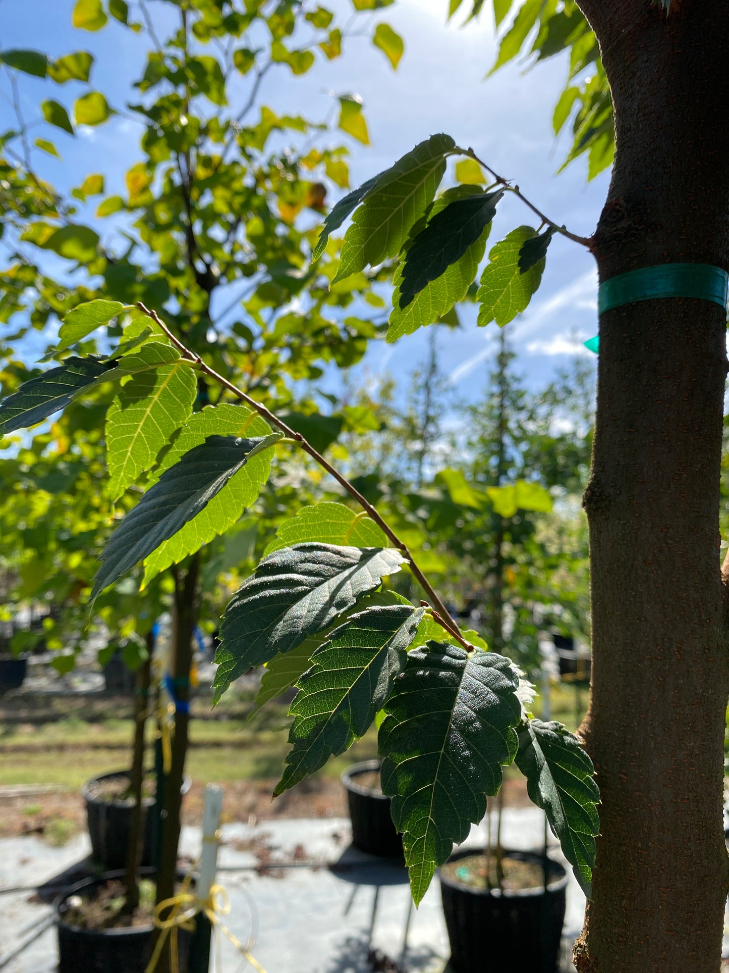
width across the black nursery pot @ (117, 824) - 0.38 metres
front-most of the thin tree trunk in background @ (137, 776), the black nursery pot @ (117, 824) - the thin tree trunk in background
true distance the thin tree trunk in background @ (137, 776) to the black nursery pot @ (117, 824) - 0.56 metres
